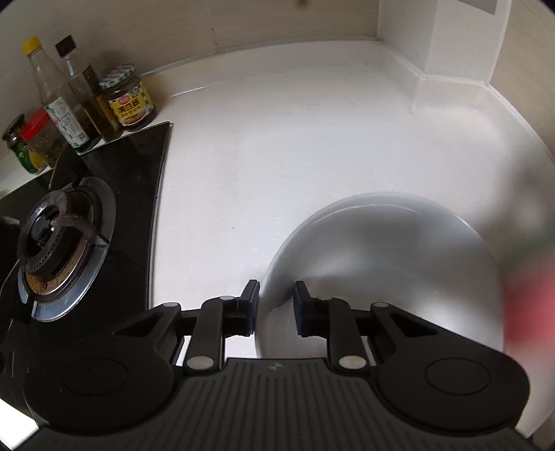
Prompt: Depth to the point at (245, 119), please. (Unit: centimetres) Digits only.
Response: 32.4

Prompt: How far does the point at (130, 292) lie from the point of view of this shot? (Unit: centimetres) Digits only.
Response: 21.0

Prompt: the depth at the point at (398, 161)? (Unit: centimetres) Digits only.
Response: 26.5

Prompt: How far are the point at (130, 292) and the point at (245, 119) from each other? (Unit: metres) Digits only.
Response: 0.252

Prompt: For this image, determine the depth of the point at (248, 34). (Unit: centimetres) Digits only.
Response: 32.8

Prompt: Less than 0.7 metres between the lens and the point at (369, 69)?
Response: yep

